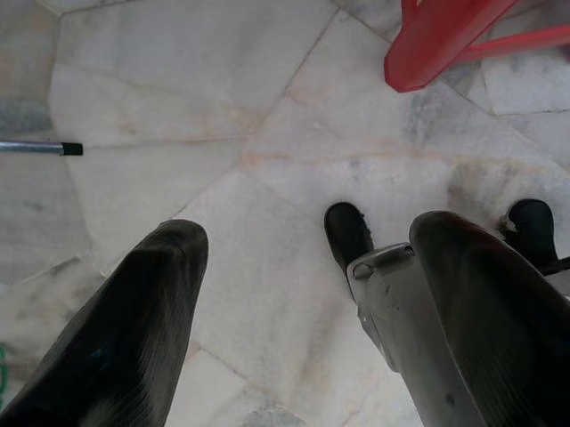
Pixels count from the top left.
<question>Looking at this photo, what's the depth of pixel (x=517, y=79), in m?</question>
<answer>Close to 0.605 meters.</answer>
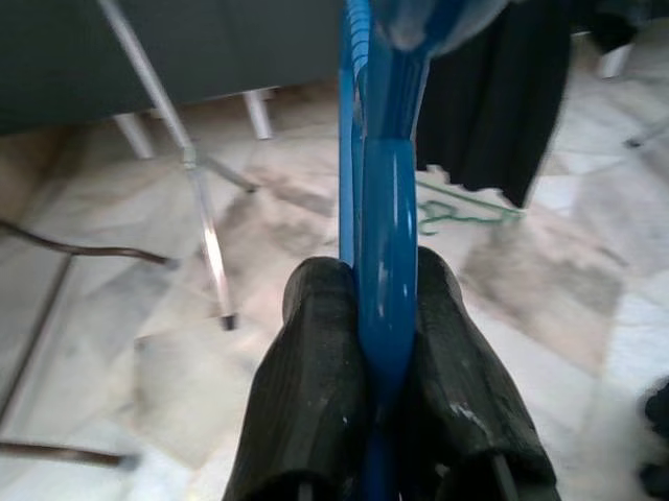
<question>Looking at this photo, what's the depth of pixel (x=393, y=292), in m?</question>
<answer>Close to 0.062 meters.</answer>
